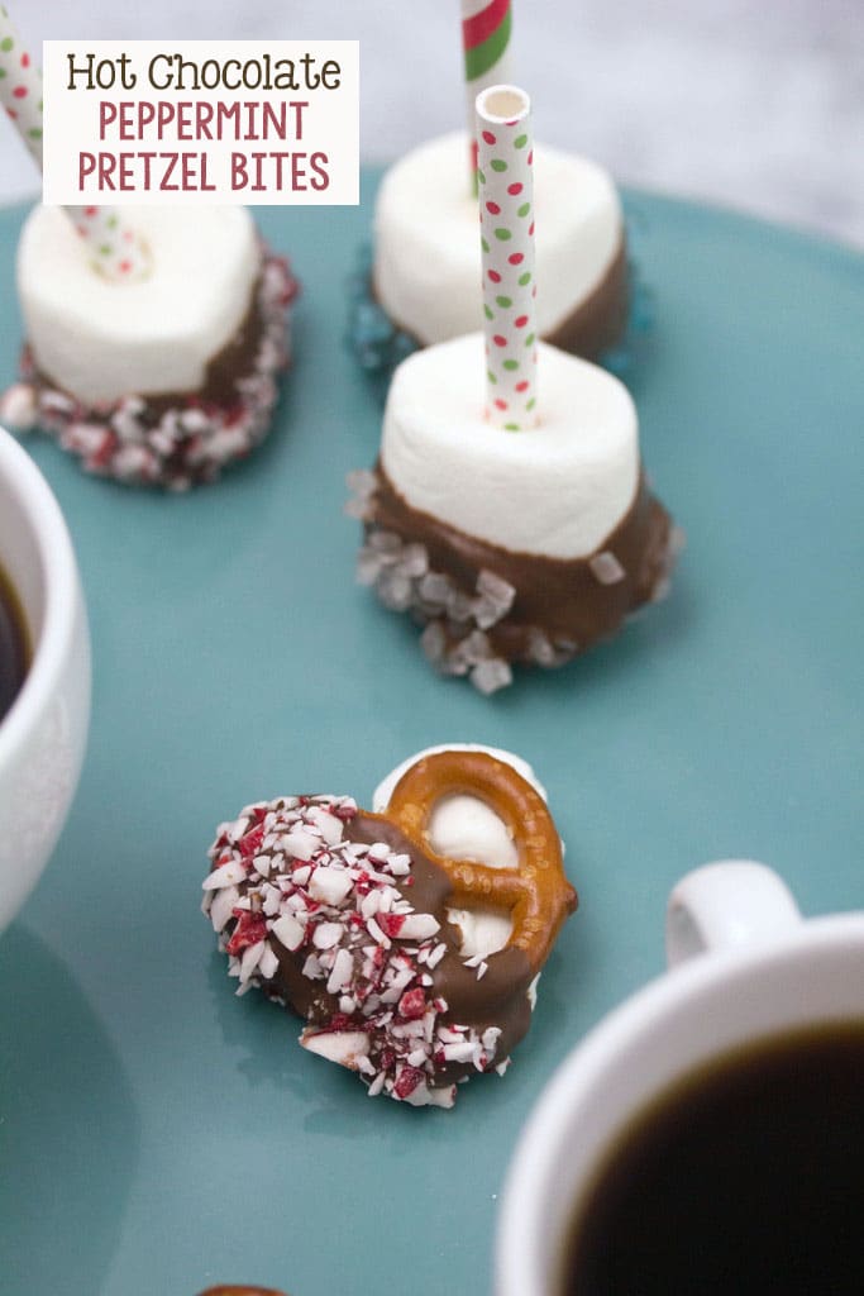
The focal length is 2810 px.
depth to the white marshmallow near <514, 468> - 32.6 centimeters.
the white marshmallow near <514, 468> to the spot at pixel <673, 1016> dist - 10.2 centimeters.
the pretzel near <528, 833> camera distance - 31.2 centimeters.
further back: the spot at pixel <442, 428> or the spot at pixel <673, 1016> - The spot at pixel <442, 428>.
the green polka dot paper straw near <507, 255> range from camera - 31.5 centimeters.
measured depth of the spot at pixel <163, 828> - 32.5 centimeters.
